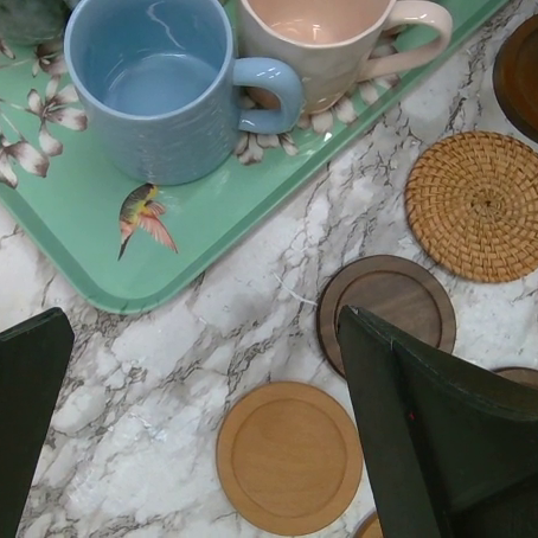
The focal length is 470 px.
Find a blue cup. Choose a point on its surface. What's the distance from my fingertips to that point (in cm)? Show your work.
Where the fingertips would meet: at (203, 317), depth ≈ 14.9 cm
Blue cup: at (157, 72), depth ≈ 32.3 cm
Ahead = object depth − fingertip depth = 32.3 − 14.9 = 17.4 cm
Right of the fingertips ≈ -4.1 cm
Down from the fingertips ≈ -14.9 cm
Straight-line distance = √(ahead² + right² + down²) = √(17.4² + (-4.1)² + (-14.9)²) = 23.3 cm
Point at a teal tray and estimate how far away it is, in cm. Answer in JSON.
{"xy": [1, 100], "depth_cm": 33.5}
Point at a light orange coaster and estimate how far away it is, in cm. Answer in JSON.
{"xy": [288, 448], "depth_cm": 28.6}
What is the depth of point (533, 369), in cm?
29.7
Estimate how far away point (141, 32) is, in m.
0.293
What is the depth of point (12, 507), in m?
0.109
